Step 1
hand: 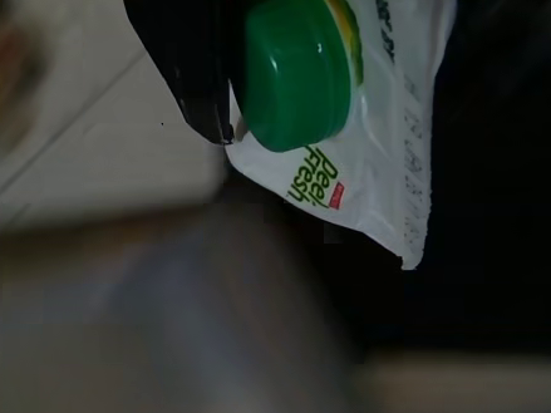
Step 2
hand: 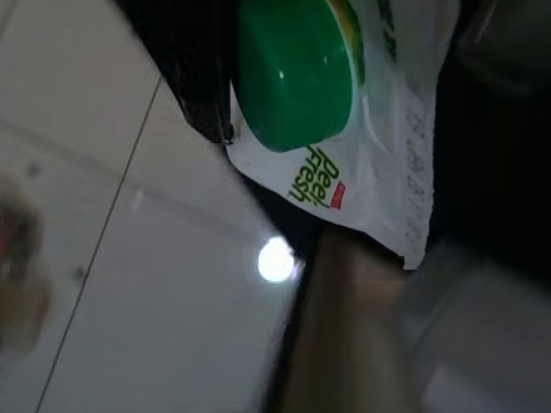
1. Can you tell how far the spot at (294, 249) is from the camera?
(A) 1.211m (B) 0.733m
(B)
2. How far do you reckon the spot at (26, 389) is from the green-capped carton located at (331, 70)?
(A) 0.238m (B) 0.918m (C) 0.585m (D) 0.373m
(B)
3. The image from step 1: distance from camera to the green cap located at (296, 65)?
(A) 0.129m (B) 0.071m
(B)
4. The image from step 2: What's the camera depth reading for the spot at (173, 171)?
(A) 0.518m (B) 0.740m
(B)
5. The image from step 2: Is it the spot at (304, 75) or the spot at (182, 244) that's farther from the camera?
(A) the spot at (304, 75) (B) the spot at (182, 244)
(B)
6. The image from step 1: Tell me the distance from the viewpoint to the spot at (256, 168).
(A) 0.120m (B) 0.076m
(A)
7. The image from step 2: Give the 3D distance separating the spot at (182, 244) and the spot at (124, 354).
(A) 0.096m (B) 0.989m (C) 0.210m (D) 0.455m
(C)
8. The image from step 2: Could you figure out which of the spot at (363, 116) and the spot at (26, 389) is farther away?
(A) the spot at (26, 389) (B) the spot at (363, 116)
(A)
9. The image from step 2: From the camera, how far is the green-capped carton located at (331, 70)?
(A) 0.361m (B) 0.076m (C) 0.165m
(B)
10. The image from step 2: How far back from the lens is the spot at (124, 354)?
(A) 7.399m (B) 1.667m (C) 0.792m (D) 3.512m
(C)
